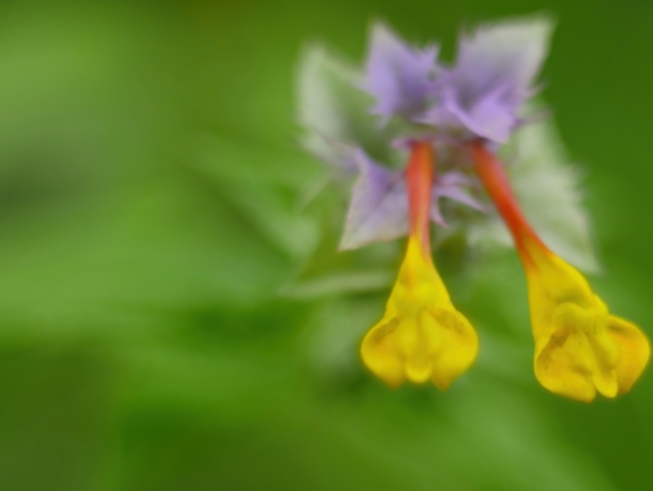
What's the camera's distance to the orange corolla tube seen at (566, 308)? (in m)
I'd estimate 0.062m.
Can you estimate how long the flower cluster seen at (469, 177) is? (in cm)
Maybe 2.6cm.
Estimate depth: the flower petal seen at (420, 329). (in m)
The camera is 0.061m from the flower petal seen at (420, 329).
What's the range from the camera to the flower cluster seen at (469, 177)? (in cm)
It's 7.5cm away.
